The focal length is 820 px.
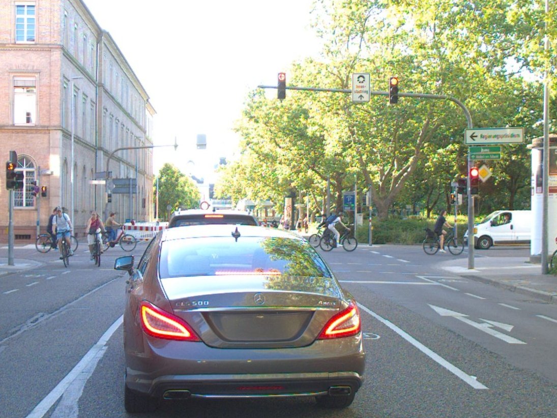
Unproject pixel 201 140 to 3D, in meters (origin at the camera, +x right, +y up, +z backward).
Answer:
(-4.53, 3.78, -47.89)

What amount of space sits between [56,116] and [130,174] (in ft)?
96.1

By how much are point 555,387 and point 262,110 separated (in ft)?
213

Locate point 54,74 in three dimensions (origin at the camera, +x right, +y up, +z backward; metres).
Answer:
(-12.05, 6.87, -43.66)

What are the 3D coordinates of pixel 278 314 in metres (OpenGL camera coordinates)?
(0.00, -0.70, -5.71)

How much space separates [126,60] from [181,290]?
204 ft

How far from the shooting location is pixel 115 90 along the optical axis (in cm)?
6352

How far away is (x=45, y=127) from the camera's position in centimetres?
4359

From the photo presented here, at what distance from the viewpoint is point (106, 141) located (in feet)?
193

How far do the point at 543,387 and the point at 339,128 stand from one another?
46995 millimetres

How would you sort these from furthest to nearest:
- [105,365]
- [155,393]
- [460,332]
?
[460,332]
[105,365]
[155,393]

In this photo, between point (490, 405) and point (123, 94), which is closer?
point (490, 405)

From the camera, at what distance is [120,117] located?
66.0m

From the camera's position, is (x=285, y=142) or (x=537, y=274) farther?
(x=285, y=142)

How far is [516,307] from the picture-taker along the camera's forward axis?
15485 millimetres

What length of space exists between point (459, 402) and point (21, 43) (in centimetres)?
4115

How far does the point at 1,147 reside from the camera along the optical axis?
1714 inches

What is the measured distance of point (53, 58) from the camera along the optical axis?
43.7m

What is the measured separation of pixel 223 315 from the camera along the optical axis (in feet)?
18.6

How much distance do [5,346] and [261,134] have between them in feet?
204

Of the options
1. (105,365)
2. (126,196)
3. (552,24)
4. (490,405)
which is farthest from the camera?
(126,196)

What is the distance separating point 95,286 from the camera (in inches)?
737

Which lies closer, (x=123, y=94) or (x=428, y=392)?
(x=428, y=392)
